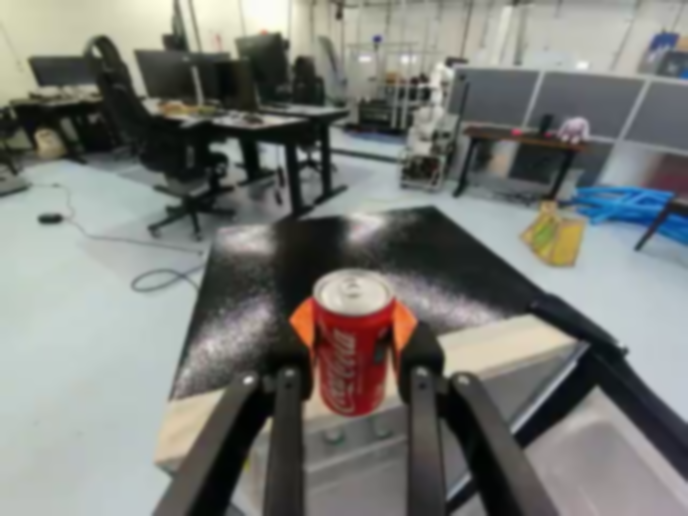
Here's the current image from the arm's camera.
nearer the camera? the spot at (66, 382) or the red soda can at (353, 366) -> red soda can at (353, 366)
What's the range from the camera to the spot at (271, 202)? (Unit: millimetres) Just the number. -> 2620
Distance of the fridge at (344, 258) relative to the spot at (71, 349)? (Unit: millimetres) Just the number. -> 1556
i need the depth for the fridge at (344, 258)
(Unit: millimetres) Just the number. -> 425
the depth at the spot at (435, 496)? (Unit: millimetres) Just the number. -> 79
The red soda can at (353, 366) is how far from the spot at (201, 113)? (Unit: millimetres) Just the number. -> 2474
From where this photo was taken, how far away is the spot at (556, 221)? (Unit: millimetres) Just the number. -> 1832
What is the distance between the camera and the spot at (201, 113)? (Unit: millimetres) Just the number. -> 1957
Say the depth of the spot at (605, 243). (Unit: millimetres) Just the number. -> 2117
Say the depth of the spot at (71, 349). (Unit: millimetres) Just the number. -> 1163
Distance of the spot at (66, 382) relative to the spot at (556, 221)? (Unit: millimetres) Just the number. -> 2892
